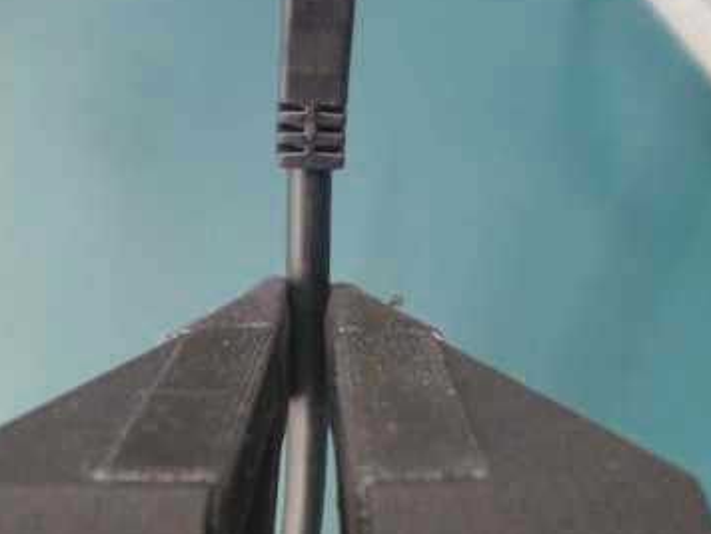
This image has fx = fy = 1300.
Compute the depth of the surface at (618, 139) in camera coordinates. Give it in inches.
Approximately 12.3 in
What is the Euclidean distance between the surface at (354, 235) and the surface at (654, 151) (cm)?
Approximately 7.5 cm
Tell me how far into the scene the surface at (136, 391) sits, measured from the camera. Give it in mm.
Approximately 107 mm
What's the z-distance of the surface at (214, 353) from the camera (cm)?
Approximately 12.1 cm
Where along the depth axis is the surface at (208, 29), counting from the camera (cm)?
Approximately 28.6 cm
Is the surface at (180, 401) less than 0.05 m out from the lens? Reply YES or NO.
NO
